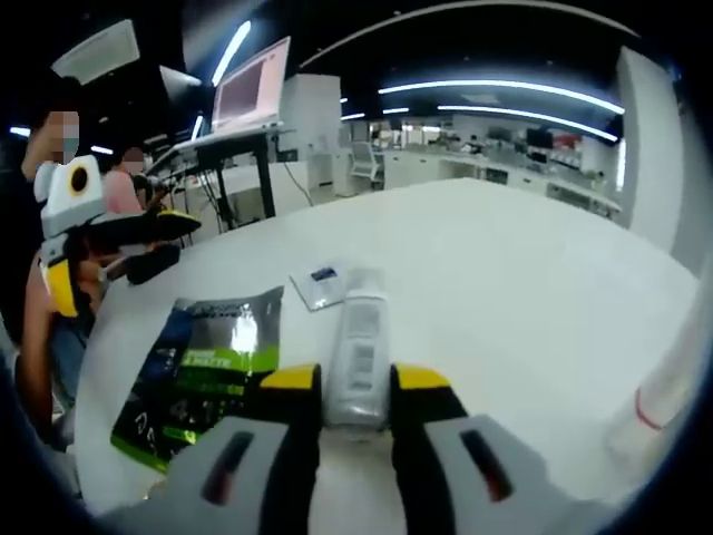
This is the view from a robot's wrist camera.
(1) What's the distance from my viewpoint to the surface at <384, 164> in centimetres?
Solution: 287
(2) Depth to the surface at <367, 250>, please. Answer in centimetres.
Solution: 27
(3) From the camera's point of view, is the surface at <449, 265> or the surface at <326, 190> farther away?
Solution: surface at <326, 190>
(4) Would you say the surface at <345, 91> is behind the surface at <481, 317>, depth-wise, from the camera's view?
Solution: Yes
(5) Judging from the image, how far is the surface at <481, 317> from the surface at <326, 190> in centimetres?
Solution: 445
(6) need distance the surface at <449, 265> to the surface at <345, 91>
Answer in centimetres.
Solution: 553
